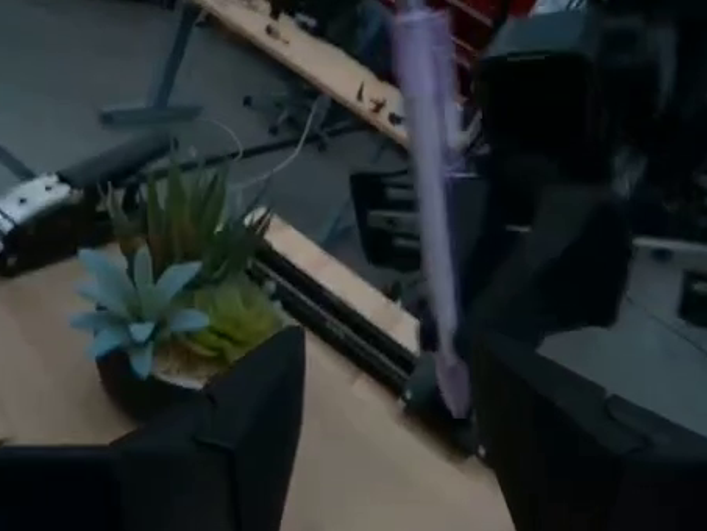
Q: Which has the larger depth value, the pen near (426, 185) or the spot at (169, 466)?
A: The pen near (426, 185).
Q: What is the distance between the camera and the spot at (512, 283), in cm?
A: 16.7 centimetres.
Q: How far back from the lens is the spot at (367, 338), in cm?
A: 67.0 centimetres.
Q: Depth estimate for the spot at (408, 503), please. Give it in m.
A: 0.317 metres.
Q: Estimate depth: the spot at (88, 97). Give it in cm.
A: 230.9 centimetres.
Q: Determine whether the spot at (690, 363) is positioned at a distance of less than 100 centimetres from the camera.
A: Nope.
